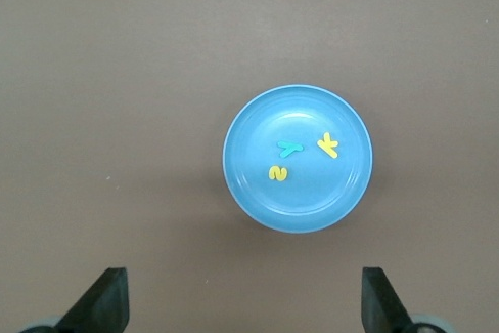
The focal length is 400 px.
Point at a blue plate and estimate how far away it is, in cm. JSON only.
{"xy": [299, 150], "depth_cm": 53.9}
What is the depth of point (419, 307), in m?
0.564
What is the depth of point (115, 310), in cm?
13.8
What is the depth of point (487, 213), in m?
0.552
